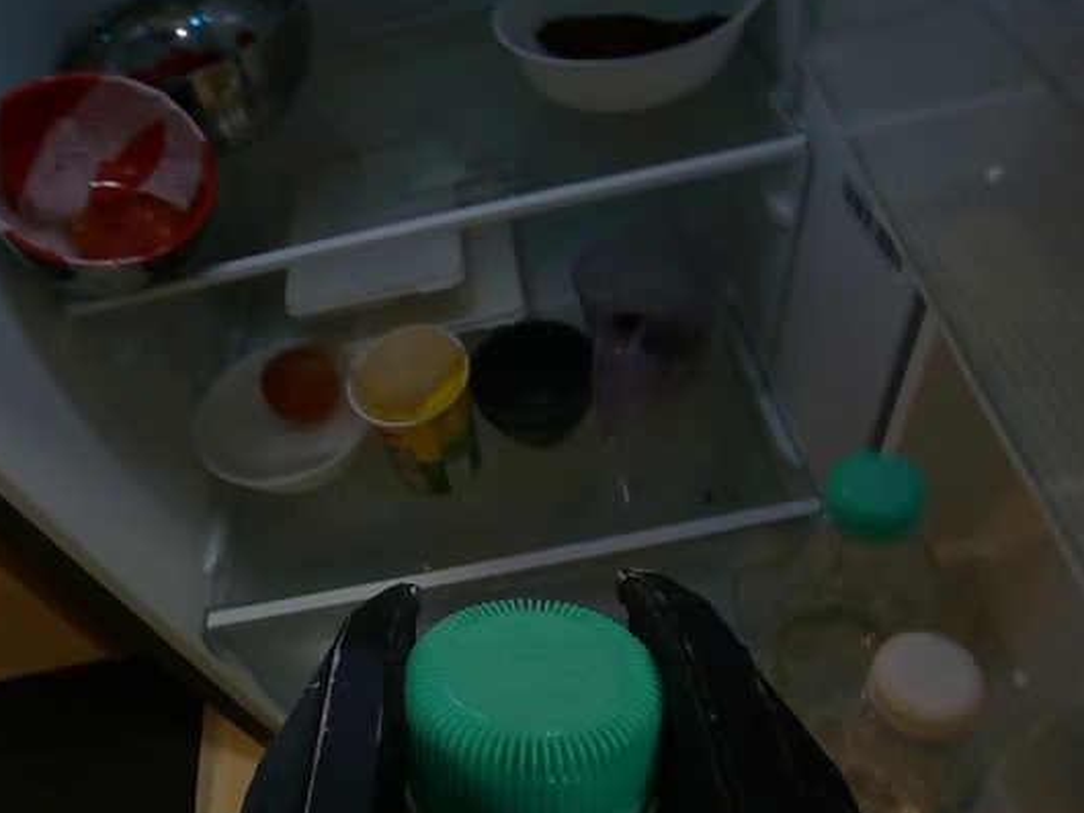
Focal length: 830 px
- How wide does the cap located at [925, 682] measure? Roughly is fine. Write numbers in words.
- Three centimetres
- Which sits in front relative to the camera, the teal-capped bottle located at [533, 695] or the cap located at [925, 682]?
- The teal-capped bottle
